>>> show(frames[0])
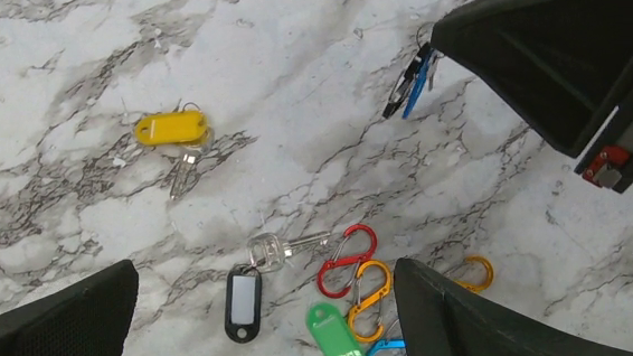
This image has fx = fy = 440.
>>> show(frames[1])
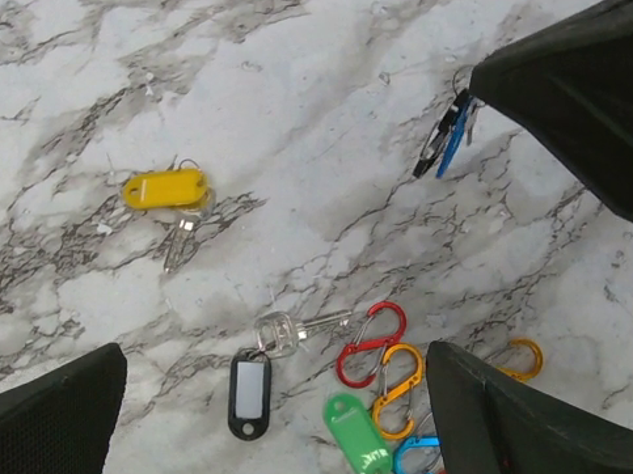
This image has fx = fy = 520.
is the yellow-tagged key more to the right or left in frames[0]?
left
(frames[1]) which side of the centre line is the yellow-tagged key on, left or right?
left
